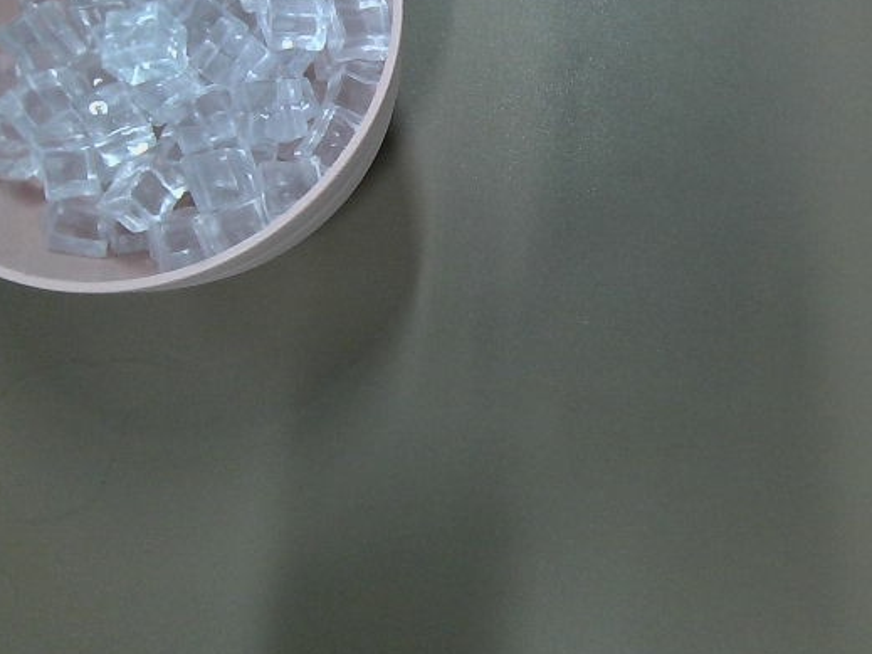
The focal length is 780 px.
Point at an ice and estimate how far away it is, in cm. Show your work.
Position in the image: (143, 46)
Edges: (101, 44), (185, 44)
Apparent size = 185 − 101 = 84 px
Actual size ≈ 3.1 cm
Distance from the camera = focal length × actual size ÷ apparent size = 780 × 3.1 ÷ 84 = 28.8 cm
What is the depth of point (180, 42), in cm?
30.8
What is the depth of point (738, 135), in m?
0.36
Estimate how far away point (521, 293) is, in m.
0.35
